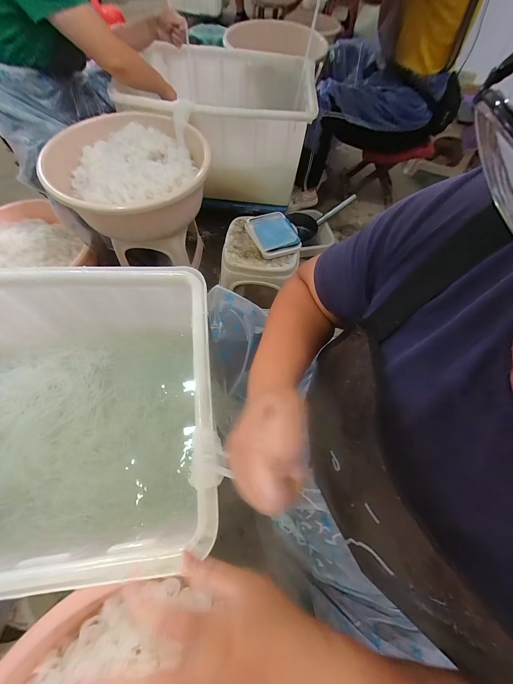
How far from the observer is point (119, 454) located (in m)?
0.60

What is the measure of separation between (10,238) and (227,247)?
80.4cm

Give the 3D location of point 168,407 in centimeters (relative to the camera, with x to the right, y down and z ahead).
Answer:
(-21.4, 16.0, 64.1)

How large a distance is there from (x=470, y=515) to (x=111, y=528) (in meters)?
0.60

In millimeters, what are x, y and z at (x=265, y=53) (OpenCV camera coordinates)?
(36, -1172, 1071)

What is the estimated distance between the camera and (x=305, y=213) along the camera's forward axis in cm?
119.2

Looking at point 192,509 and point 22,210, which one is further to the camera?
point 22,210

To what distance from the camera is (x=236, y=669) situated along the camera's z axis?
175 millimetres

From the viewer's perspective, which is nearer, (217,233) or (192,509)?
(192,509)

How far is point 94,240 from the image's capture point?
935 millimetres

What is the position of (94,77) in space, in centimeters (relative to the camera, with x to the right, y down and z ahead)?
(-58.2, -94.7, 94.5)

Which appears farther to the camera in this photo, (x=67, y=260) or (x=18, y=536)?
(x=67, y=260)

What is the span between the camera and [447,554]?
163mm

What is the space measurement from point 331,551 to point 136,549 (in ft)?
0.86

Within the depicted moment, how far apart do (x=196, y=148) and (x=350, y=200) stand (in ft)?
2.25

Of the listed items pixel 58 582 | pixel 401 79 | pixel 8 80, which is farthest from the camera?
pixel 401 79

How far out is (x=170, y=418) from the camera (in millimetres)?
632

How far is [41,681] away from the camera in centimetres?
33.7

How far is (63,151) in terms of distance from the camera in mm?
767

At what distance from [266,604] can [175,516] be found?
0.38m

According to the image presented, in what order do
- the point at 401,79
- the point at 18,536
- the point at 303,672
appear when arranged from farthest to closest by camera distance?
1. the point at 401,79
2. the point at 18,536
3. the point at 303,672

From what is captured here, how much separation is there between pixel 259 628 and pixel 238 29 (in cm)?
195.2

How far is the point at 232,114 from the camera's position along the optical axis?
0.82 m
